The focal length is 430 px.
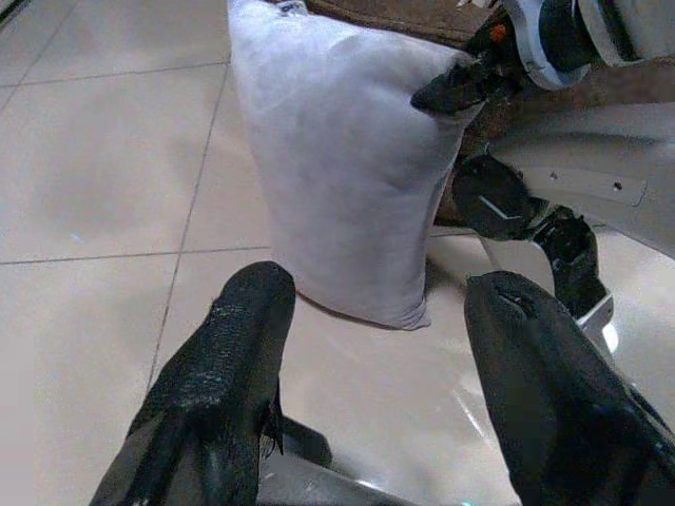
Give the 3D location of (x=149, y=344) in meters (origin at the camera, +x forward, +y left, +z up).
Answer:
(0.678, 0.305, -0.143)

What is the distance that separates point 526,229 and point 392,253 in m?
0.158

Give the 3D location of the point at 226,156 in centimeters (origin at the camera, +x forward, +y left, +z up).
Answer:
(87.8, 23.7, 19.9)

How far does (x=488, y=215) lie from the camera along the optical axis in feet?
1.392

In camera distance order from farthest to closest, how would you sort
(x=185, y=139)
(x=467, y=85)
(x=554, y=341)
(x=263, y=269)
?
(x=185, y=139), (x=467, y=85), (x=263, y=269), (x=554, y=341)

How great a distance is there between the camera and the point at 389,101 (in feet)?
1.228

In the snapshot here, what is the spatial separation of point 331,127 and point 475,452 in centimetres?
44.3

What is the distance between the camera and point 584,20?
243mm

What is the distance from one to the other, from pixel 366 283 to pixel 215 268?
12.09 inches

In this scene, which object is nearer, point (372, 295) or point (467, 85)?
point (467, 85)

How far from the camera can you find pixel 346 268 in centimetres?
54.7

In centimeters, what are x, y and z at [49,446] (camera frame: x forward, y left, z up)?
(60.8, 41.7, -27.3)

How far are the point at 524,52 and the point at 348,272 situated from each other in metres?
0.338

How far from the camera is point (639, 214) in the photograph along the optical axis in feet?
0.943

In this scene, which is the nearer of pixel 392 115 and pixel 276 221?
pixel 392 115

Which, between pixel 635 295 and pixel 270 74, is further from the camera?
pixel 635 295

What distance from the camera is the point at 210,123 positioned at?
931mm

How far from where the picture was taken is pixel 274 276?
93 millimetres

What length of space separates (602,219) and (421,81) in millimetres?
179

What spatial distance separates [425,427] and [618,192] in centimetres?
40.0

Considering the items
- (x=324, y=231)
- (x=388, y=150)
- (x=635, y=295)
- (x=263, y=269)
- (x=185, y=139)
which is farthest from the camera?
(x=185, y=139)

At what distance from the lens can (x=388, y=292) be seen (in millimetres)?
580

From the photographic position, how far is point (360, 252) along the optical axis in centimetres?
51.7
